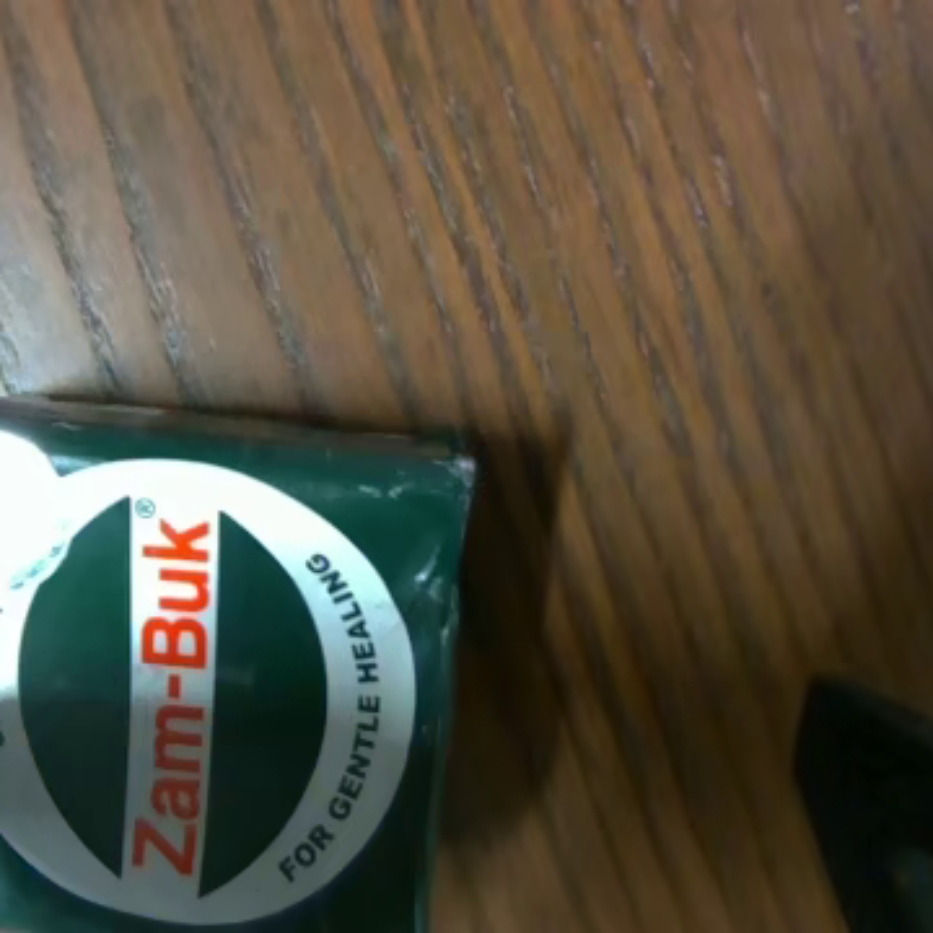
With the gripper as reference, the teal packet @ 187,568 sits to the left.
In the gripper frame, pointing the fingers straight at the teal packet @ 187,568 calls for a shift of 1.8 centimeters to the left and 2.3 centimeters up.
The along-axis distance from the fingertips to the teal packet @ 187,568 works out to 0.6 centimeters.
